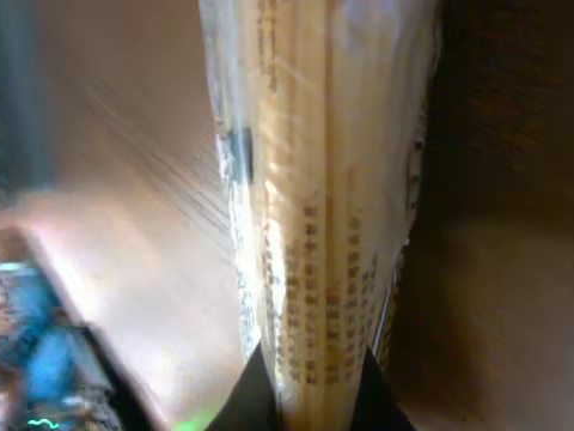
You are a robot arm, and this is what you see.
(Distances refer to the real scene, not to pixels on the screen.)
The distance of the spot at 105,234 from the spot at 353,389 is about 0.344 m.
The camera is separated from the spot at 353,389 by 0.063 m.
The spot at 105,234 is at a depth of 0.360 m.
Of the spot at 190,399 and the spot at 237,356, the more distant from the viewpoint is the spot at 190,399.
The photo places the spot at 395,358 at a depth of 0.126 m.
